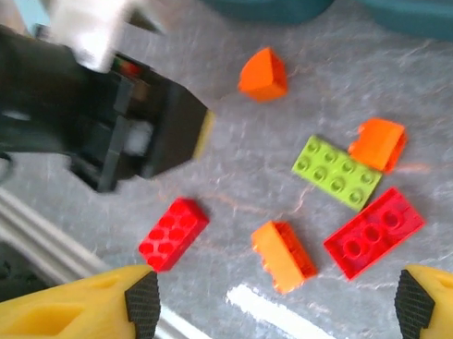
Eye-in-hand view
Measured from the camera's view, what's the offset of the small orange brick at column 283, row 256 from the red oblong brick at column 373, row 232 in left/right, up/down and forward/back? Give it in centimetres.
6.1 cm left, 1.9 cm down and 1.1 cm forward
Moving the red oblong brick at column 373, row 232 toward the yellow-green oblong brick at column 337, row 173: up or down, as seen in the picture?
Up
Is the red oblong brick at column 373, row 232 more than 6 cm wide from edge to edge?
Nope
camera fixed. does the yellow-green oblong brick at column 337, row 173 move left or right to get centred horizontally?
Left
